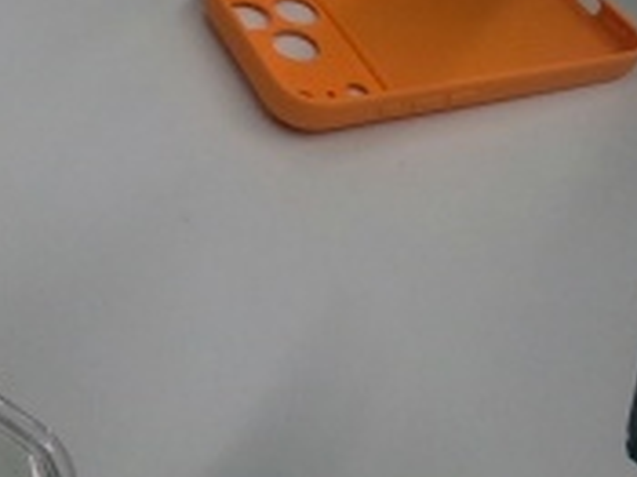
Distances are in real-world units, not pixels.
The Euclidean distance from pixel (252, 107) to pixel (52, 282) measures 9.1 cm.
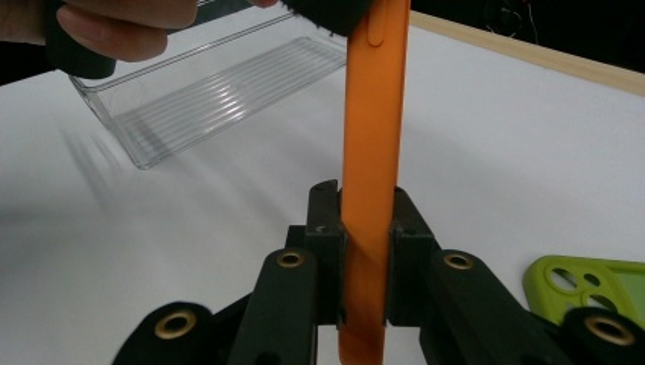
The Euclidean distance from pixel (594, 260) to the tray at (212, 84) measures 34.8 cm.
